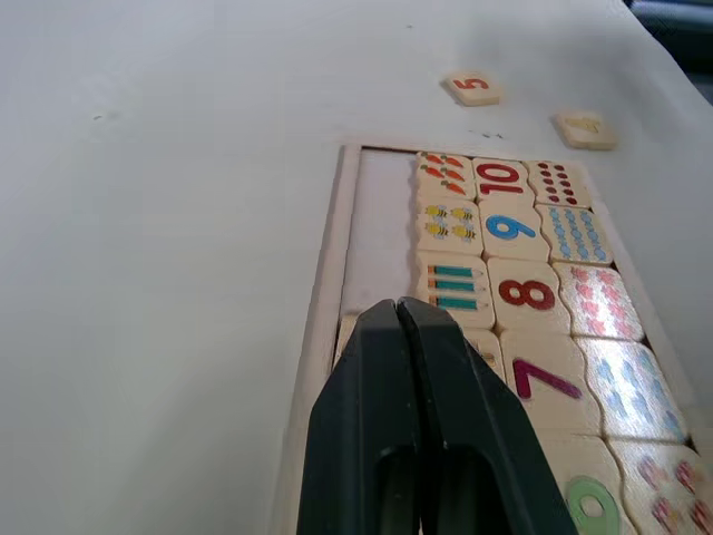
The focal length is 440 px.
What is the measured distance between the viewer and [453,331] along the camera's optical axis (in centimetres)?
7.7

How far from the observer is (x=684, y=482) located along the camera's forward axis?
0.408 feet

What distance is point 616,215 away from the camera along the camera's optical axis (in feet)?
0.697

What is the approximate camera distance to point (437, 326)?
0.256 ft

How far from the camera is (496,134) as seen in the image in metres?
0.258

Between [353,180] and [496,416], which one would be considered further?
[353,180]

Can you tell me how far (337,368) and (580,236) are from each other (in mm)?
159

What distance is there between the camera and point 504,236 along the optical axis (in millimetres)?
189

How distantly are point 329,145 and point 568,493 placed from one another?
7.54 inches

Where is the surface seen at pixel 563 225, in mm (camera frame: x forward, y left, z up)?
(197, -92, 18)

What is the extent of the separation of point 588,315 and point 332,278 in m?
0.098

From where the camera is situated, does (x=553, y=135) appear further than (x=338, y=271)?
Yes

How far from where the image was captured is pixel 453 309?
0.162 m

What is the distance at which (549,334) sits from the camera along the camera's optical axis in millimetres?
156

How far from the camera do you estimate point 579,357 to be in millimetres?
150

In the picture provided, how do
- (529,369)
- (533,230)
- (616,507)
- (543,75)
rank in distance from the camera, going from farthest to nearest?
(543,75) > (533,230) > (529,369) > (616,507)

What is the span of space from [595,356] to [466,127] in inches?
6.28

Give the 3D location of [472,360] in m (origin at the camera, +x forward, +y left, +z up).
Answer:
(0.073, -0.019, -0.016)

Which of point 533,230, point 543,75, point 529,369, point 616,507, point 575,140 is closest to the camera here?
point 616,507

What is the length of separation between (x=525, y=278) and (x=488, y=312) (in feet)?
0.084

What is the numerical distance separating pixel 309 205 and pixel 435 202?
5.9cm

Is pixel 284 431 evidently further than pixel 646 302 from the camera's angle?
No

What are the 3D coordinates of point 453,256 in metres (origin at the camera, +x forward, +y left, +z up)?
(0.179, -0.039, 0.003)
